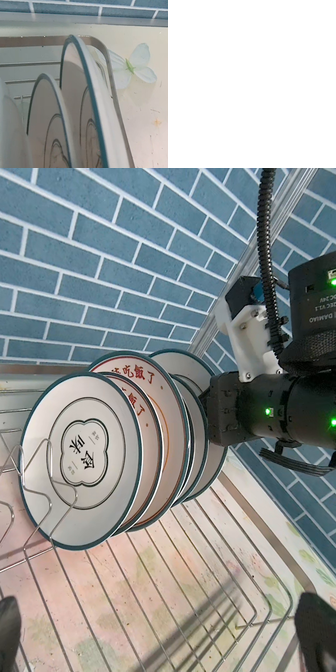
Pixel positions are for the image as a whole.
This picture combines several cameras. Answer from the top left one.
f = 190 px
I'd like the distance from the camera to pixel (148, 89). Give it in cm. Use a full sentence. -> Along the camera's viewing axis, pixel (148, 89) is 31.1 cm out.
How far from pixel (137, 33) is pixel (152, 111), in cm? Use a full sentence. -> The Euclidean distance from pixel (152, 111) to pixel (137, 33) measures 15.5 cm.
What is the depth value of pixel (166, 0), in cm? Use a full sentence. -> The camera is separated from pixel (166, 0) by 36.6 cm.
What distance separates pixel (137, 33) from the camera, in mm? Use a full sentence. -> The range from the camera to pixel (137, 33) is 363 mm.
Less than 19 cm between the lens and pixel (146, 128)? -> Nope
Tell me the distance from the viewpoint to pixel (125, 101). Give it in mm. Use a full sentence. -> Measured from the camera, pixel (125, 101) is 299 mm away.
